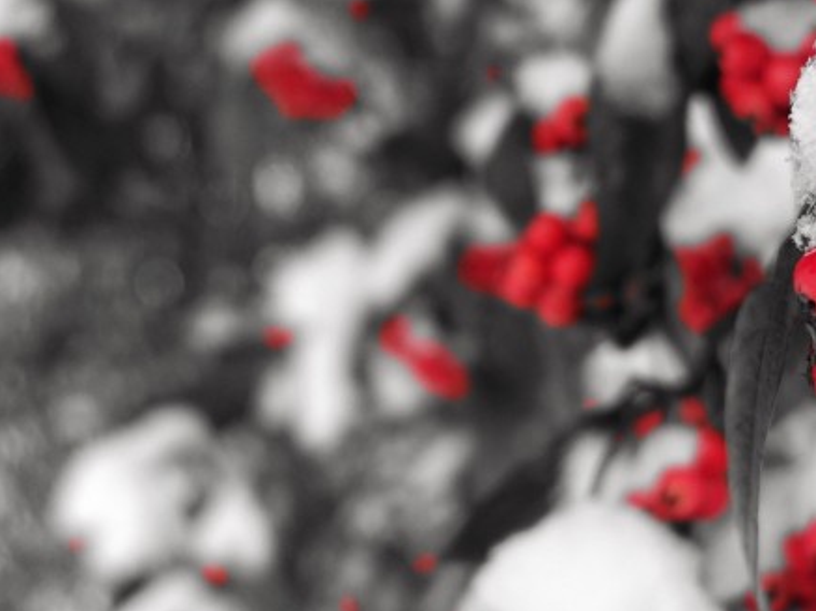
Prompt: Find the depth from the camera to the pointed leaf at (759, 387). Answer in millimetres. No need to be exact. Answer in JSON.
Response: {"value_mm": 147}

